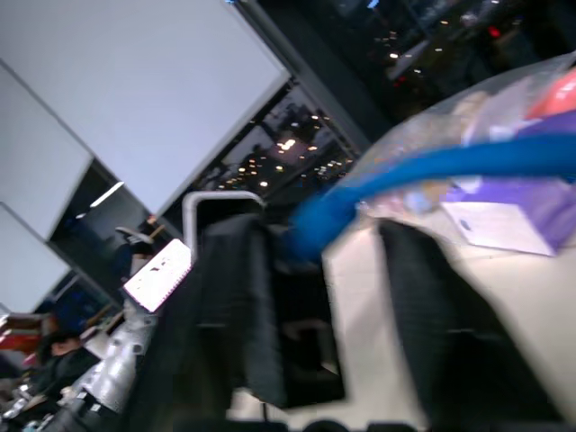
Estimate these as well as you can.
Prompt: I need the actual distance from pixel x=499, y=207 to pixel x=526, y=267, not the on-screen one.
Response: About 5.6 centimetres, straight-line.

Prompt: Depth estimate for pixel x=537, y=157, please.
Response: I'd say 6.7 centimetres.

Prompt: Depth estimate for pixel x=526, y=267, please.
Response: About 29.6 centimetres.

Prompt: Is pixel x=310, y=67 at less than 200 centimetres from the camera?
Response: yes

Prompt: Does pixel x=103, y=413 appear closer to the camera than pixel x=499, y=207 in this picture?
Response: yes

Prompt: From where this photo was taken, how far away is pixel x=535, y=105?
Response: 44.3 centimetres from the camera.

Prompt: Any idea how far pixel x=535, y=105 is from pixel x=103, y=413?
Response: About 56.3 centimetres apart.

